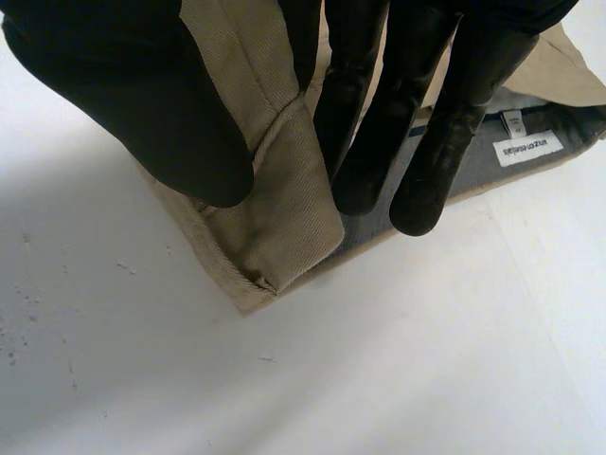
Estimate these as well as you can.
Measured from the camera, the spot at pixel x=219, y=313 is 14.1 centimeters away.
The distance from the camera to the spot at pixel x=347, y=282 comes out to 17.0 centimeters.
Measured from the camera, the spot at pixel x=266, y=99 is 11.1 centimeters away.
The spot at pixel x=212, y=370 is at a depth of 13.5 centimeters.
